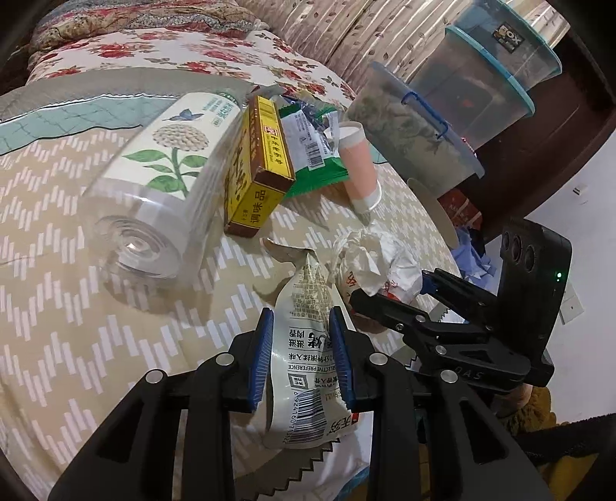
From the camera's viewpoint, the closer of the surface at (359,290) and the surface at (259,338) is the surface at (259,338).
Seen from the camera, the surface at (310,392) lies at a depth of 4 inches.
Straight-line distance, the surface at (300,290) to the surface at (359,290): 2 inches.
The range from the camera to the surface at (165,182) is 3 inches.
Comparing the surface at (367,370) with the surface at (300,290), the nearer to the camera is the surface at (367,370).
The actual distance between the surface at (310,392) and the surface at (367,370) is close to 2 inches.
